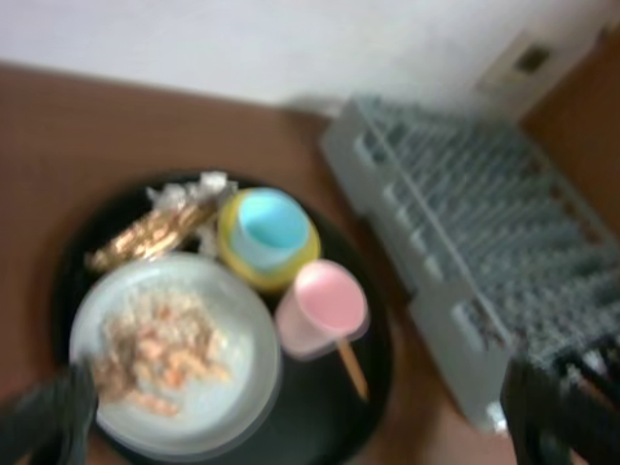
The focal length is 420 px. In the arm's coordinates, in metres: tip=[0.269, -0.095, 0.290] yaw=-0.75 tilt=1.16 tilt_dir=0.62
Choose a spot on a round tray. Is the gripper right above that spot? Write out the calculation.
Round tray: at (317, 428)
Spot straight below the gripper: below the image
Error right in the image ≈ 0.164 m
Error up in the image ≈ 0.069 m
Image right, in the arm's axes = (cos(yaw), sin(yaw)) = (cos(-0.75), sin(-0.75)) = (0.732, -0.682)
Image up, in the arm's axes = (-sin(yaw), cos(yaw)) = (0.682, 0.732)
Move = error right · image right + error up · image up = 0.164 · (0.732, -0.682) + 0.069 · (0.682, 0.732) = (0.167, -0.061) m
New position = tip + move = (0.269, -0.095) + (0.167, -0.061) = (0.436, -0.156) m
Distance to move = √(0.167² + (-0.061)²) = 0.178 m
Lined up (within 0.02 m)? 0.178 ≥ 0.02, so no
